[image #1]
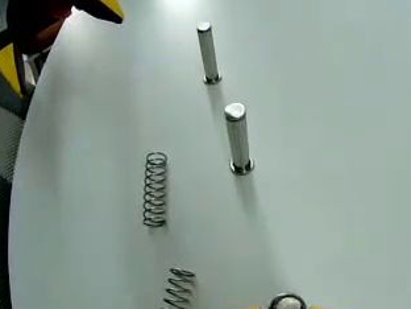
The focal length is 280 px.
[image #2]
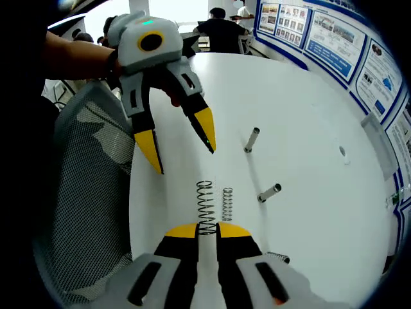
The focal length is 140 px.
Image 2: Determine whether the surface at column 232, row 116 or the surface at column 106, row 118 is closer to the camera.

the surface at column 106, row 118

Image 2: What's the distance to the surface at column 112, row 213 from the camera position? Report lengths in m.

0.189m

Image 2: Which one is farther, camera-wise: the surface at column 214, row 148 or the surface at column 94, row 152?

the surface at column 94, row 152

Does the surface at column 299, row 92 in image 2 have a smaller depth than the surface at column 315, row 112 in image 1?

no

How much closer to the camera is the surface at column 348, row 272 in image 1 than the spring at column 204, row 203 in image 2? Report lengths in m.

0.068m

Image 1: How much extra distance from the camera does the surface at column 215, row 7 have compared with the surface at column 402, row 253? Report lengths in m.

0.198m

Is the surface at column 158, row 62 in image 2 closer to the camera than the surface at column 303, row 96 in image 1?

yes

